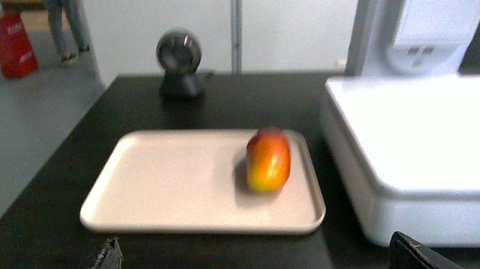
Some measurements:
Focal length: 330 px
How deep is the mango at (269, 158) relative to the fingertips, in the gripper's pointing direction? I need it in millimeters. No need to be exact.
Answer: Looks like 298 mm.
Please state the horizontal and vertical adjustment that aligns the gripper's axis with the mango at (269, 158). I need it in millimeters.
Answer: The gripper should go 52 mm right and 136 mm down.
